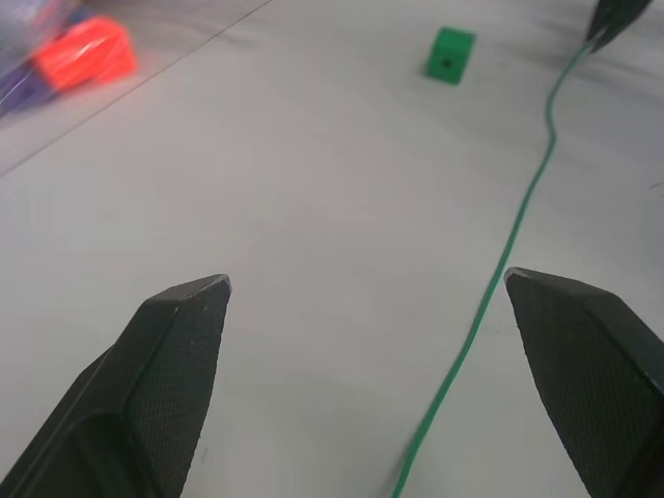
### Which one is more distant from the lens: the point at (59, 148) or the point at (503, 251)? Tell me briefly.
The point at (59, 148) sits farther back.

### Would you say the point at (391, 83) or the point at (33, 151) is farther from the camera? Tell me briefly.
The point at (391, 83) is deeper.

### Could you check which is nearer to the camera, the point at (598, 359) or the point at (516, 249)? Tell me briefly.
The point at (598, 359), it seems.

